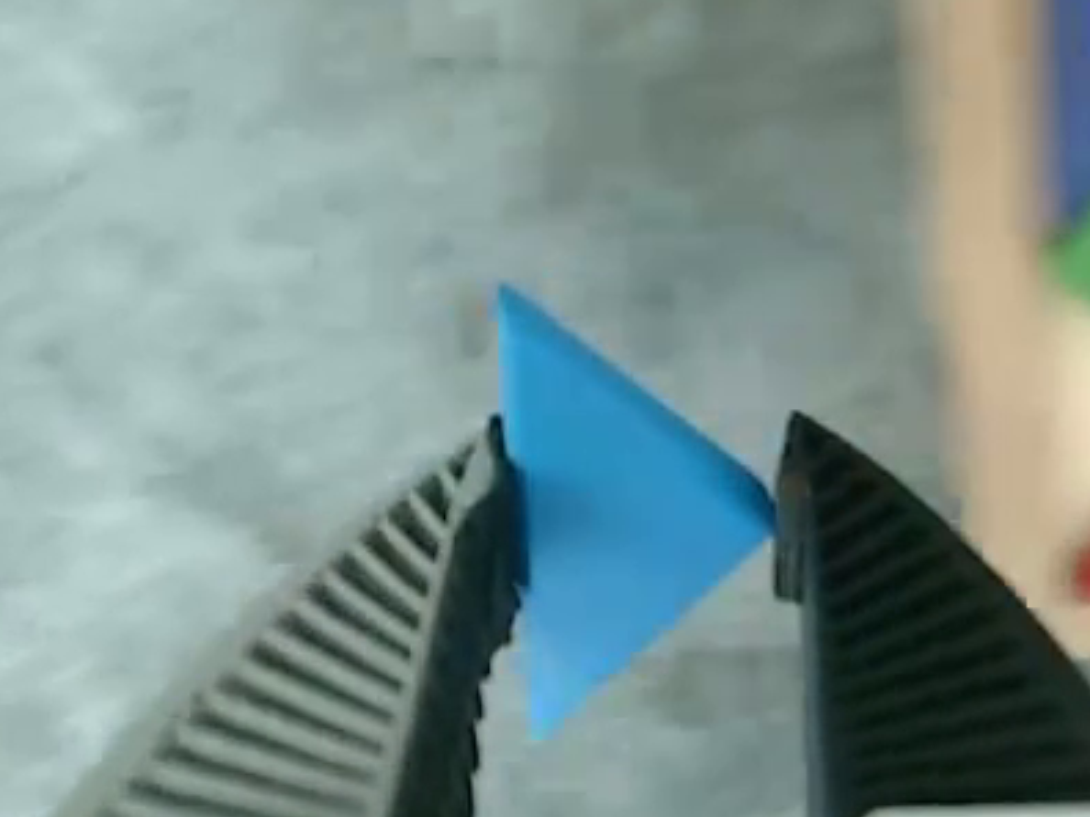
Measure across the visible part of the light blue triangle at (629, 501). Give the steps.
True size ≈ 2.3 cm
Endpoints: (523, 511), (767, 489)
Size in the image = √((767 - 523)² + (511 - 489)²) = 245 px
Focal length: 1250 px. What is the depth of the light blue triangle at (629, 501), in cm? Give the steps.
Depth = focal length × true size / size in the image = 1250 × 2.3 / 245 = 11.7 cm
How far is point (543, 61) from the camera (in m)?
0.134
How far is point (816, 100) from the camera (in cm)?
13.4
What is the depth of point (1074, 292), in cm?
14.0
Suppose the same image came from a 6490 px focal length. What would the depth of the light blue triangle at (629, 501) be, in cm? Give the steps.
Depth = focal length × true size / size in the image = 6490 × 2.3 / 245 = 60.9 cm
